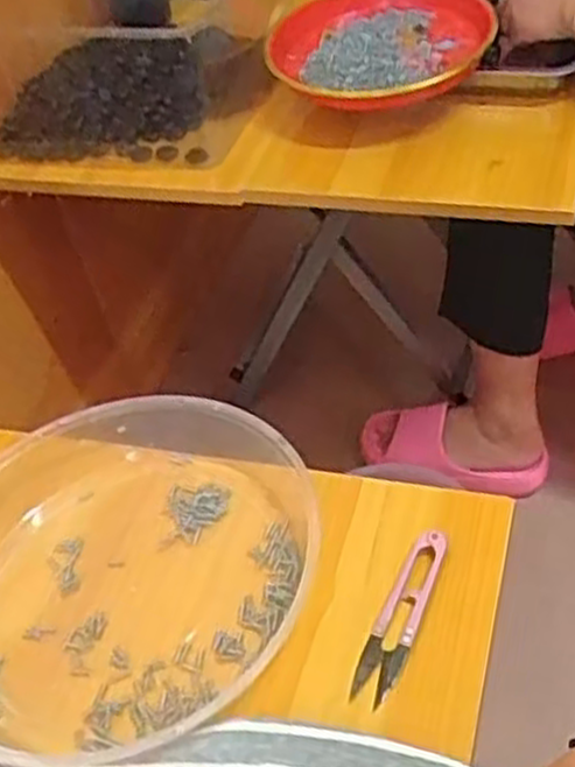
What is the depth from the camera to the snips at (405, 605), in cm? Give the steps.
Edge pixels: (443, 532), (372, 709)
Real size across the view ≈ 10.3 cm
Apparent size = sqrt((443 - 372)^2 + (709 - 532)^2) = 191 px
Focal length ≈ 900 px
Depth = focal length * real size / apparent size = 900 * 10.3 / 191 = 48.5 cm
